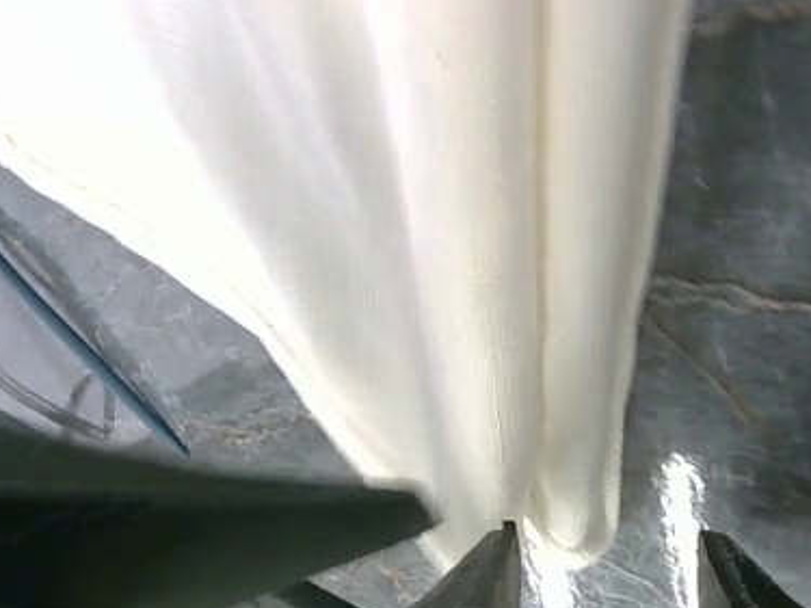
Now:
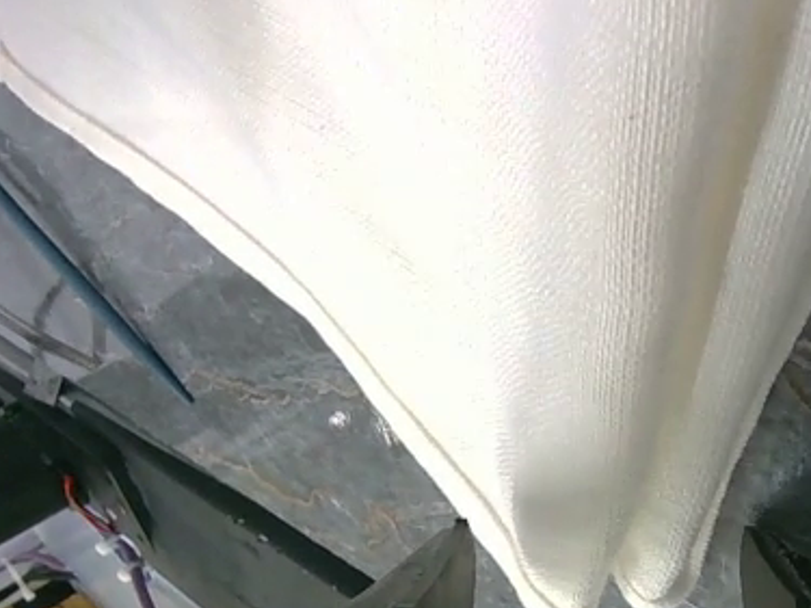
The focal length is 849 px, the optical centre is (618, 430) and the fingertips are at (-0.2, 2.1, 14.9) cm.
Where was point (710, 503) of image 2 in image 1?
[605, 447]
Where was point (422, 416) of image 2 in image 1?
[357, 418]
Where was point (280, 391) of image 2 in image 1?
[258, 426]
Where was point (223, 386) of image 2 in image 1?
[212, 431]
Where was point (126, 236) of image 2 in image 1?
[120, 299]
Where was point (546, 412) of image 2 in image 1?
[449, 386]
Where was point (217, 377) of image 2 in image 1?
[206, 424]
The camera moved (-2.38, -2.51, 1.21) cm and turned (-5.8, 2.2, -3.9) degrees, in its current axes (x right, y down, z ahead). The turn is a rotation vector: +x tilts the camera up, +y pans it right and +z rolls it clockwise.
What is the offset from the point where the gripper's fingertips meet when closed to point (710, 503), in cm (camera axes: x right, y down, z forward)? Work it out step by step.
Match in image 1: (605, 447)
Lens distortion: small
Without the rotation = (605, 447) rotated by (5.8, -2.2, 3.9) degrees = (574, 359)
Shift in y = 359 - 503 = -144 px
Pixels from centre = 359 - 430 = -71 px
Depth = (focal length * move down - pixels from centre * move ahead) / shift = (849 * (-2.51) - (-71) * 1.21) / (-144) = (-2130.99 - (-85.91)) / (-144) = -2045.08 / (-144) = 14.2 cm
Right of the camera = (x - centre x) * depth / focal length = (710 - 618) * 14.2 / 849 = 1.5 cm
Down from the camera = (y - centre y) * depth / focal length = (503 - 430) * 14.2 / 849 = 1.2 cm
Offset = (right, down, depth) - fingertips = (1.5, 1.2, 14.2) - (-0.2, 2.1, 14.9) = (1.7, -0.9, -0.7) cm
Between the fingers? maybe
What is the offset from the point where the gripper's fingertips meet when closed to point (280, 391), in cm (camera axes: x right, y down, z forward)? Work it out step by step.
Match in image 1: (258, 426)
Lens distortion: small
Without the rotation = (258, 426) rotated by (5.8, -2.2, 3.9) degrees = (220, 313)
Shift in y = 313 - 391 = -78 px
Pixels from centre = 313 - 430 = -117 px
Depth = (focal length * move down - pixels from centre * move ahead) / shift = (849 * (-2.51) - (-117) * 1.21) / (-78) = (-2130.99 - (-141.57)) / (-78) = -1989.42 / (-78) = 25.5 cm
Right of the camera = (x - centre x) * depth / focal length = (280 - 618) * 25.5 / 849 = -10.2 cm
Down from the camera = (y - centre y) * depth / focal length = (391 - 430) * 25.5 / 849 = -1.2 cm
Offset = (right, down, depth) - fingertips = (-10.2, -1.2, 25.5) - (-0.2, 2.1, 14.9) = (-10.0, -3.3, 10.6) cm
Between the fingers? no
